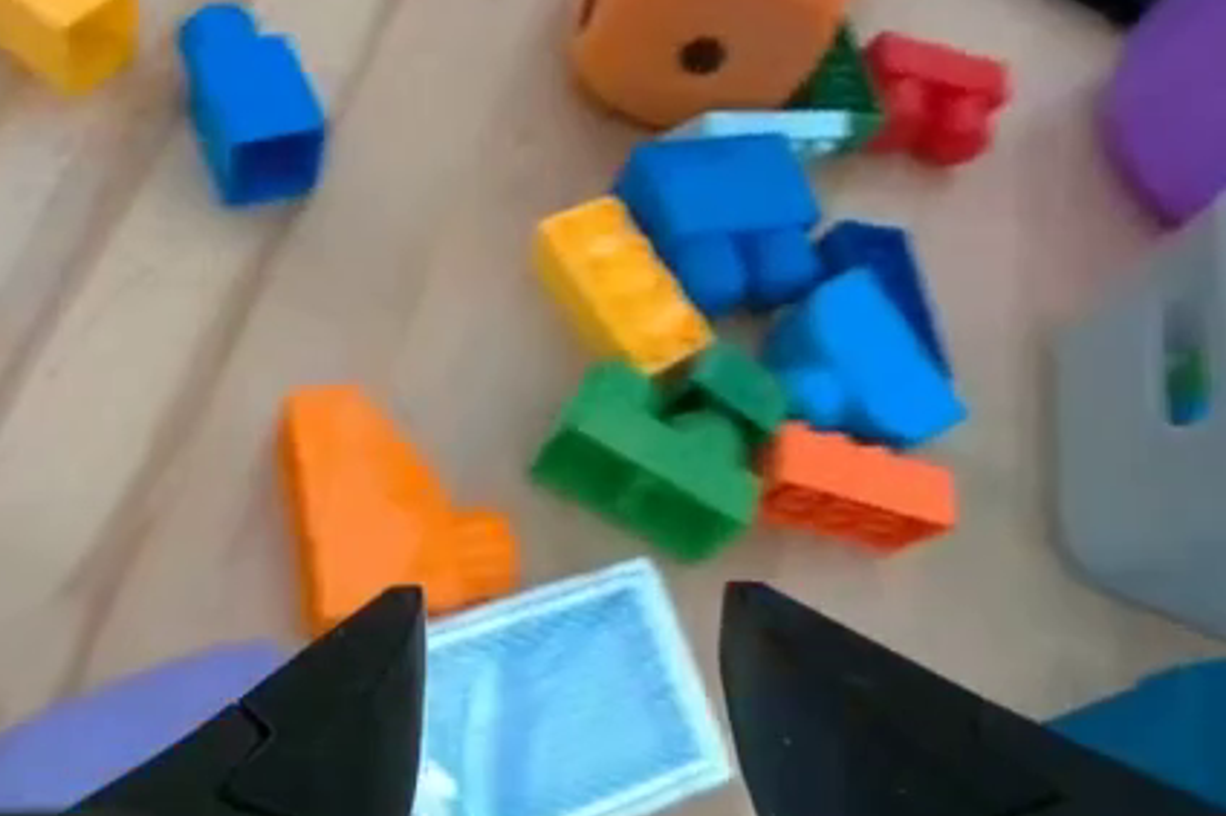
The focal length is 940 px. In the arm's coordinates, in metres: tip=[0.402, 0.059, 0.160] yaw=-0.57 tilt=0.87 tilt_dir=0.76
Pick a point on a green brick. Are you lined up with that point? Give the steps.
Green brick: at (652, 470)
Where the gripper would land if lowered vertically: (354, 798)
Gap right in the image ≈ 0.076 m
Gap up in the image ≈ 0.089 m
Image right, in the arm's axes = (cos(yaw), sin(yaw)) = (cos(-0.57), sin(-0.57)) = (0.842, -0.540)
Image up, in the arm's axes = (-sin(yaw), cos(yaw)) = (0.540, 0.842)
Move = gap right × image right + gap up × image up = 0.076 × (0.842, -0.540) + 0.089 × (0.540, 0.842) = (0.112, 0.034) m
New position = tip + move = (0.402, 0.059) + (0.112, 0.034) = (0.514, 0.093) m
Length of the move = √(0.112² + 0.034²) = 0.117 m
Lined up (within 0.02 m)? 0.117 ≥ 0.02, so no
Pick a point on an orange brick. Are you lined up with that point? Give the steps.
Orange brick: at (857, 493)
Where the gripper would land if lowered vertically: (354, 798)
Gap right in the image ≈ 0.146 m
Gap up in the image ≈ 0.091 m
Image right, in the arm's axes = (cos(yaw), sin(yaw)) = (cos(-0.57), sin(-0.57)) = (0.842, -0.540)
Image up, in the arm's axes = (-sin(yaw), cos(yaw)) = (0.540, 0.842)
Move = gap right × image right + gap up × image up = 0.146 × (0.842, -0.540) + 0.091 × (0.540, 0.842) = (0.172, -0.002) m
New position = tip + move = (0.402, 0.059) + (0.172, -0.002) = (0.574, 0.057) m
Length of the move = √(0.172² + (-0.002)²) = 0.172 m
Lined up (within 0.02 m)? 0.172 ≥ 0.02, so no
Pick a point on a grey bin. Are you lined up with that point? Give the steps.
Grey bin: at (1189, 536)
Where the gripper would land if lowered vertically: (354, 798)
Gap right in the image ≈ 0.259 m
Gap up in the image ≈ 0.083 m
Image right, in the arm's axes = (cos(yaw), sin(yaw)) = (cos(-0.57), sin(-0.57)) = (0.842, -0.540)
Image up, in the arm's axes = (-sin(yaw), cos(yaw)) = (0.540, 0.842)
Move = gap right × image right + gap up × image up = 0.259 × (0.842, -0.540) + 0.083 × (0.540, 0.842) = (0.263, -0.070) m
New position = tip + move = (0.402, 0.059) + (0.263, -0.070) = (0.665, -0.011) m
Length of the move = √(0.263² + (-0.070)²) = 0.272 m
Lined up (within 0.02 m)? 0.272 ≥ 0.02, so no
